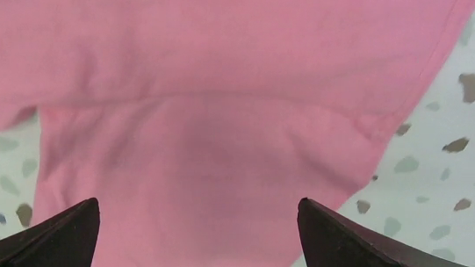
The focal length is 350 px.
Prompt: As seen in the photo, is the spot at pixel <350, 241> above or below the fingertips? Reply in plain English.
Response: In the photo, the spot at pixel <350, 241> is below the fingertips.

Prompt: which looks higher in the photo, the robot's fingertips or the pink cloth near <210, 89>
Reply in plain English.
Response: The pink cloth near <210, 89> is higher in the photo.

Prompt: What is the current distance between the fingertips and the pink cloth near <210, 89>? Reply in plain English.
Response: Straight-line range from the fingertips to the pink cloth near <210, 89>: 8.2 centimetres.

